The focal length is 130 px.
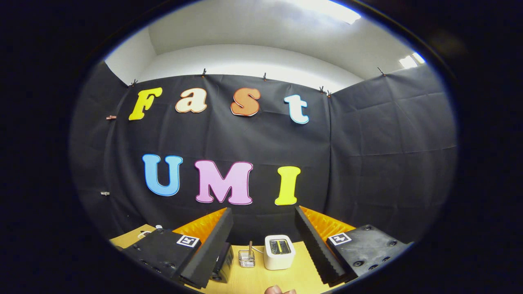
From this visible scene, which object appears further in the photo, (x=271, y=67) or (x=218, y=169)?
(x=271, y=67)

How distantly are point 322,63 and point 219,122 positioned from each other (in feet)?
6.100

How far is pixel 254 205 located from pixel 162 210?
0.661 metres

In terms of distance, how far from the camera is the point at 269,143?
0.855 metres

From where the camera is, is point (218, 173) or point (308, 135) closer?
point (218, 173)

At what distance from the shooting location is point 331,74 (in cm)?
143.6

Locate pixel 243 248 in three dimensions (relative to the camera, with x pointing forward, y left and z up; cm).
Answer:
(62.9, 13.2, -69.1)

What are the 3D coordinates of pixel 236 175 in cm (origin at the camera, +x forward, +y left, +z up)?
(77.9, 16.7, -16.4)

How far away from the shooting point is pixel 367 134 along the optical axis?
0.702 m

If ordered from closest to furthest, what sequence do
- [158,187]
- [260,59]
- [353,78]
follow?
[158,187], [260,59], [353,78]

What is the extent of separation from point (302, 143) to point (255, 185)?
0.450 meters

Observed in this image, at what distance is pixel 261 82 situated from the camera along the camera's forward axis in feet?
3.013

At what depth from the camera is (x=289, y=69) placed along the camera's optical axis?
4.087 ft

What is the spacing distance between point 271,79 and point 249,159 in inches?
29.71

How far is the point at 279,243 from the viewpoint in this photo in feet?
1.640

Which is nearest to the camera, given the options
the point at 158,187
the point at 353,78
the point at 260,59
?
the point at 158,187

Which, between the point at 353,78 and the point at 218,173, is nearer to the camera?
the point at 218,173

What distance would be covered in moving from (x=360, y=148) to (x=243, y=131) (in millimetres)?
798

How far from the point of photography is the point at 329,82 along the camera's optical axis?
1.374m

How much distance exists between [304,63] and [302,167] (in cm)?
157.1

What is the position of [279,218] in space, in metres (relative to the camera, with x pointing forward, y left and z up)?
(0.795, -0.098, -0.515)

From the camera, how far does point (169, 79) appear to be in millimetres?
748

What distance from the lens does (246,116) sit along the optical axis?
2.790ft
